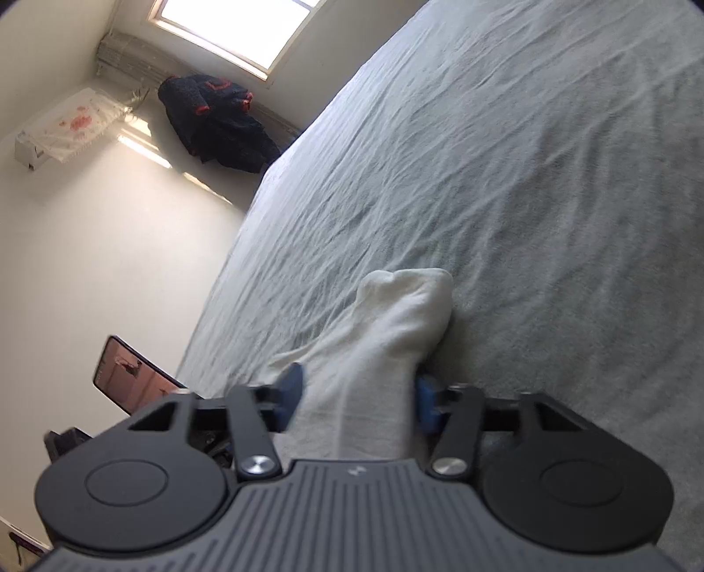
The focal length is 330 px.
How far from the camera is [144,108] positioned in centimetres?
207.6

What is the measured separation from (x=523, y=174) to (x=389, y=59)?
2.690 feet

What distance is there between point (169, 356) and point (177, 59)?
2415 mm

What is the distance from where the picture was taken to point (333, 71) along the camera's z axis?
2.081 metres

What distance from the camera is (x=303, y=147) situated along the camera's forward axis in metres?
1.169

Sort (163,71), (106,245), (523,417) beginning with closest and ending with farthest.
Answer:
(523,417) → (106,245) → (163,71)

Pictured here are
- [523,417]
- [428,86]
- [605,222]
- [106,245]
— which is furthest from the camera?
[106,245]

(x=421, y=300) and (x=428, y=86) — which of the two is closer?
(x=421, y=300)

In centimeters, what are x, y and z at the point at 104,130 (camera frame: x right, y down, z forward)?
(-179.9, -116.6, 162.5)

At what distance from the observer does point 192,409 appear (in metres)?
0.073

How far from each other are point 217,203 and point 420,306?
8.080 feet

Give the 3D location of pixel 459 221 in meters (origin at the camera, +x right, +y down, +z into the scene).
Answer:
(0.064, -0.043, 0.188)

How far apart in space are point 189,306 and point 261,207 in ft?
2.969

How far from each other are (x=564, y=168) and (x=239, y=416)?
174 mm

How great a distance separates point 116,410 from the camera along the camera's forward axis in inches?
47.59

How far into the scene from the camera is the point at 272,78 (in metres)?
2.157

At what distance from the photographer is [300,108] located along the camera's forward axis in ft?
7.706

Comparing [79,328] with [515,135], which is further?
[79,328]

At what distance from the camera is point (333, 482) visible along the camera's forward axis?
54 mm

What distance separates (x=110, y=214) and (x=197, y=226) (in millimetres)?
647

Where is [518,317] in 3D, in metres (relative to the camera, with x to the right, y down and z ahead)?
(0.069, 0.011, 0.126)

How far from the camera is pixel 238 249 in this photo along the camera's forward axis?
1.201 m
